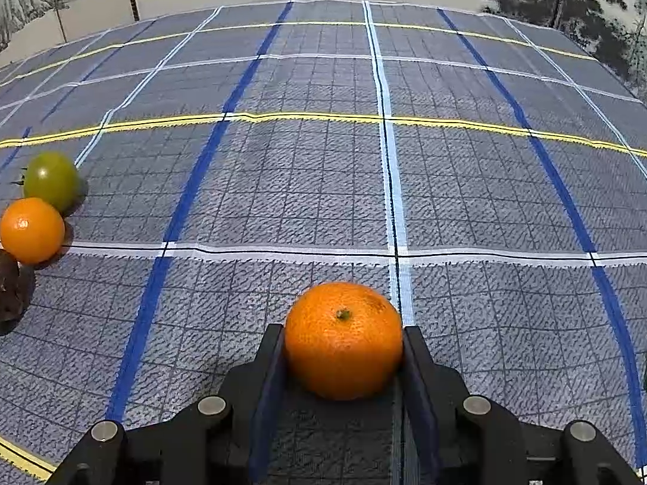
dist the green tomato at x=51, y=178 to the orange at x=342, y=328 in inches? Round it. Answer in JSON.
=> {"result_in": 7}
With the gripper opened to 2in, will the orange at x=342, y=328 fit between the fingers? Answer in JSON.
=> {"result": true}
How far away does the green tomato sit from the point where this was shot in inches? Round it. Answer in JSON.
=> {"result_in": 6}
